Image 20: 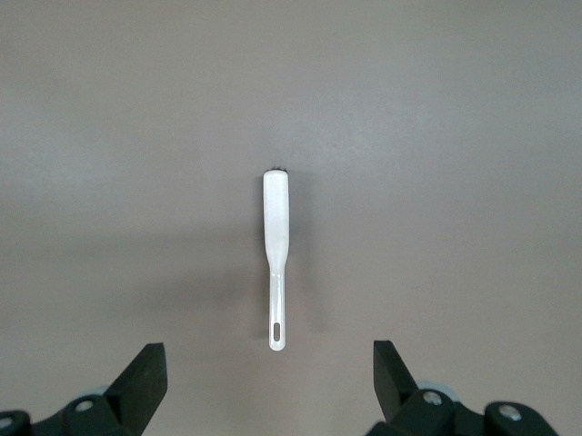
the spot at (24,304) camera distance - 619 mm.
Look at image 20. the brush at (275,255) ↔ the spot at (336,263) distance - 118 mm.
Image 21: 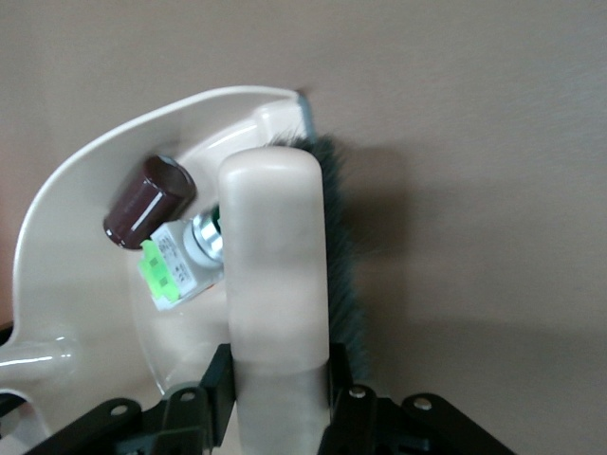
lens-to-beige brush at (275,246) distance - 130 mm.
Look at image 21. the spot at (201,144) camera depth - 197 mm.
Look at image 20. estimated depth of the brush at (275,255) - 552 mm.
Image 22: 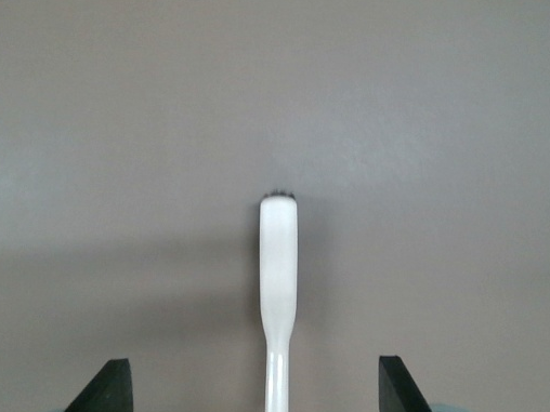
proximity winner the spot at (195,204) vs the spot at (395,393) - The spot at (395,393).
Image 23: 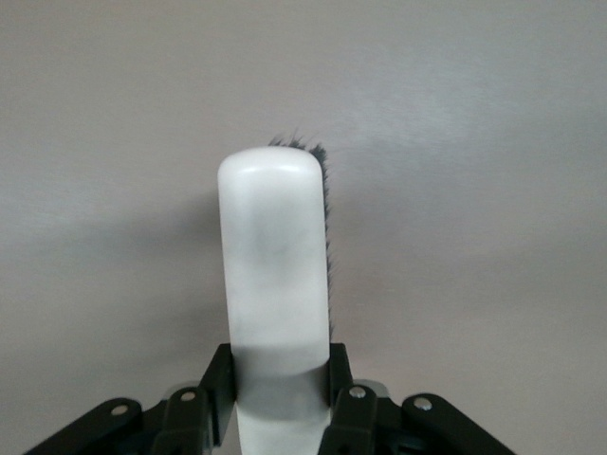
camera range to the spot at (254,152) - 141 mm.
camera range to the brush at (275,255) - 140 mm.
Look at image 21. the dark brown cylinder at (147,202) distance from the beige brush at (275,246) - 91 mm.
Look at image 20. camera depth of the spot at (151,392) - 134 mm.
